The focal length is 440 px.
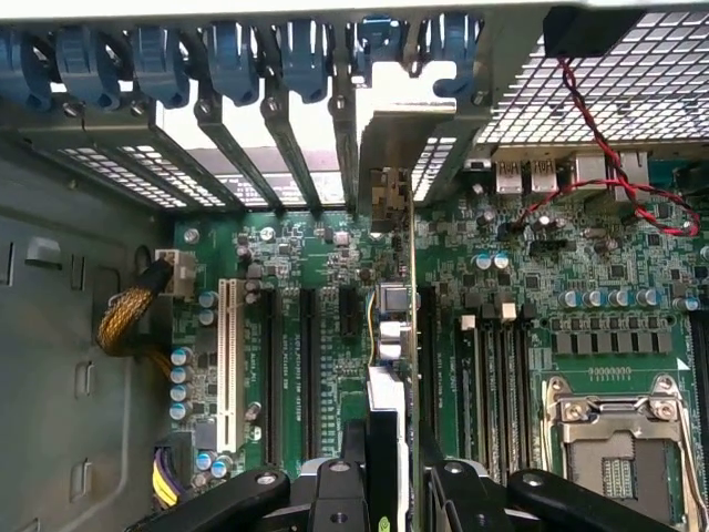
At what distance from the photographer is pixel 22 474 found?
14.1cm

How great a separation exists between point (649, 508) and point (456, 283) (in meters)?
0.148

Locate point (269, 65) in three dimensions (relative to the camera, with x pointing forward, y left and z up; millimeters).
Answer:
(125, 24, 59)

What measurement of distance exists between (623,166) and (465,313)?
0.341 feet

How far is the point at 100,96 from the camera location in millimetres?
123

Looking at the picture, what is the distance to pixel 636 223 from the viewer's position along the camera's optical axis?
23.4 cm

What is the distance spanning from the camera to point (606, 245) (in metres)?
0.223

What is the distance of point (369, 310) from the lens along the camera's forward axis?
0.226 metres

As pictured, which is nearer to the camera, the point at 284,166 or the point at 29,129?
the point at 29,129

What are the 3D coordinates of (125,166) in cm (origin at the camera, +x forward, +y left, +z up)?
(16.5, 8.7, 4.0)

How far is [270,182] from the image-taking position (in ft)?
0.644

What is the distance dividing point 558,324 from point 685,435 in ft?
0.269

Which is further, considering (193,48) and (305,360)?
(305,360)

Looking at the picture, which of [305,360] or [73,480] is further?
[305,360]

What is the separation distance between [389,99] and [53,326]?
5.58 inches

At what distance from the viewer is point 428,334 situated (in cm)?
23.0

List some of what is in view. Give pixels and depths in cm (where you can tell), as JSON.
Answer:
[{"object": "gpu", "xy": [383, 437], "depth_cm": 12.3}, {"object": "red-black wire", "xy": [630, 191]}, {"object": "silver end bracket", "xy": [401, 120], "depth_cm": 12.3}]

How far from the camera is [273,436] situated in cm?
22.7
